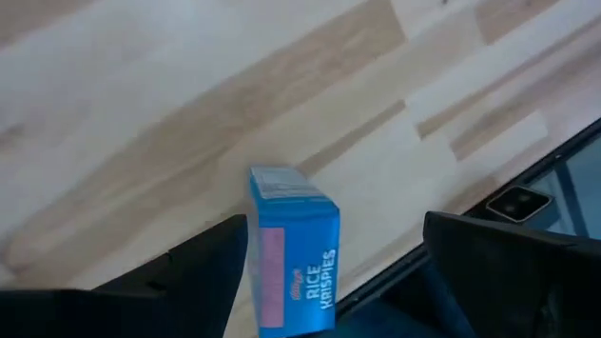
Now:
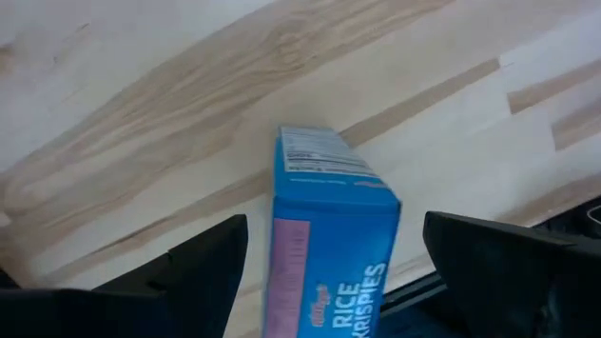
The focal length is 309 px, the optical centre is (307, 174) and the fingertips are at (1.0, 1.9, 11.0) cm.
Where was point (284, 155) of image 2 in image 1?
[259, 187]
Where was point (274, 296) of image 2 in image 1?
[264, 280]
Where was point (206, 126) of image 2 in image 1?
[190, 173]
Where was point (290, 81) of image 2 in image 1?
[253, 132]
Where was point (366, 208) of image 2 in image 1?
[315, 216]
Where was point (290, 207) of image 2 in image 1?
[269, 220]
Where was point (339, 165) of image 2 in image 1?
[298, 190]
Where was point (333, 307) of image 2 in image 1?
[305, 283]
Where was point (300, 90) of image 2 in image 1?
[262, 138]
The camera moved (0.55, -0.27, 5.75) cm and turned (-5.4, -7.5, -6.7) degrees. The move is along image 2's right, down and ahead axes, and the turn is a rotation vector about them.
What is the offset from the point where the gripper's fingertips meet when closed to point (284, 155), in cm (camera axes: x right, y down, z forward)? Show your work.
In image 1: (259, 187)
Lens distortion: small
Corrected for the turn = (259, 187) rotated by (5.4, 7.5, 6.7) degrees = (300, 155)
Shift in x = 300 - 284 = 16 px
Pixels from centre = 300 - 307 = -7 px
Depth = (focal length * move right - pixels from centre * move ahead) / shift = (309 * 0.55 - (-7) * 5.75) / 16 = (169.95 - (-40.25)) / 16 = 210.2 / 16 = 13.1 cm
Right of the camera = (x - centre x) * depth / focal length = (284 - 307) * 13.1 / 309 = -1.0 cm
Down from the camera = (y - centre y) * depth / focal length = (155 - 174) * 13.1 / 309 = -0.8 cm
From the fingertips = (right, down, depth) - fingertips = (-1.0, -0.8, 13.1) - (1.0, 1.9, 11.0) = (-2.0, -2.7, 2.1) cm
Between the fingers? no
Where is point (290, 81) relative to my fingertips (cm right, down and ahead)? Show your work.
In image 1: (253, 132)
Lens distortion: small
Corrected for the turn = (253, 132) rotated by (5.4, 7.5, 6.7) degrees = (300, 99)
Shift in y = 99 - 81 = 18 px
Pixels from centre = 99 - 174 = -75 px
Depth = (focal length * move down - pixels from centre * move ahead) / shift = (309 * (-0.27) - (-75) * 5.75) / 18 = (-83.43 - (-431.25)) / 18 = 347.82 / 18 = 19.3 cm
Right of the camera = (x - centre x) * depth / focal length = (290 - 307) * 19.3 / 309 = -1.1 cm
Down from the camera = (y - centre y) * depth / focal length = (81 - 174) * 19.3 / 309 = -5.8 cm
From the fingertips = (right, down, depth) - fingertips = (-1.1, -5.8, 19.3) - (1.0, 1.9, 11.0) = (-2.1, -7.7, 8.3) cm
Between the fingers? no
